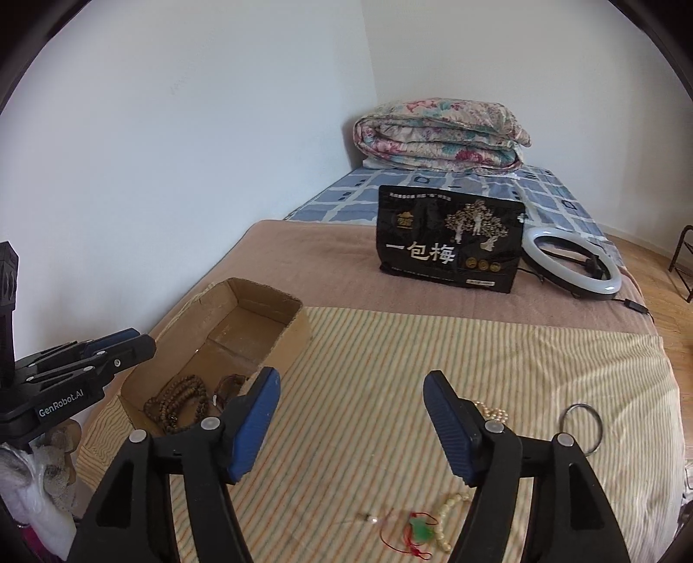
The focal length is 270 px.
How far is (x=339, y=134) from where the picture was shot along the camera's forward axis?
98.2 cm

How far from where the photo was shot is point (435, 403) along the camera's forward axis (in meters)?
0.098

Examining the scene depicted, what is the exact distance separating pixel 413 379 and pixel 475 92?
1533 mm

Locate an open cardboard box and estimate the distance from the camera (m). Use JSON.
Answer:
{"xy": [294, 321], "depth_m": 0.316}

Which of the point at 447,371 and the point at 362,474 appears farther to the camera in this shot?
the point at 447,371

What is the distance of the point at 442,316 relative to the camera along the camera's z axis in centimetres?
36.2

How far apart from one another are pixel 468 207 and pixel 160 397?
0.538 metres

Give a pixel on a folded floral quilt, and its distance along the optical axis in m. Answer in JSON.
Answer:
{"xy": [440, 137], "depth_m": 0.893}

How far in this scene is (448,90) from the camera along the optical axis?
3.436 feet

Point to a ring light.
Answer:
(571, 262)

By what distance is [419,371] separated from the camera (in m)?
0.308

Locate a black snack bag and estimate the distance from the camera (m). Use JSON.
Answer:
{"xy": [448, 243], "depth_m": 0.392}

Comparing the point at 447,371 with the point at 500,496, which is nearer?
the point at 500,496

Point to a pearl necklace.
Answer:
(494, 414)

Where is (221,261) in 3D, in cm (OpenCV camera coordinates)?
(-30.2, -9.4, 58.0)

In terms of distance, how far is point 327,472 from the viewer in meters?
0.230

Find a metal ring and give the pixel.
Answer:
[582, 427]

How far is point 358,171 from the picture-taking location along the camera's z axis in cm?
110.0

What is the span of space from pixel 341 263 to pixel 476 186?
2.196 ft

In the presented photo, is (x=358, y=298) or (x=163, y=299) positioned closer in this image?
(x=358, y=298)

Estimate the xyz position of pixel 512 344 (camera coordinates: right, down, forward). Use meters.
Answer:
(0.221, 0.058, 0.308)

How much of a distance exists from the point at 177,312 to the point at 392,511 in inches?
19.78

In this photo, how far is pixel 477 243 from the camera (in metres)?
0.369
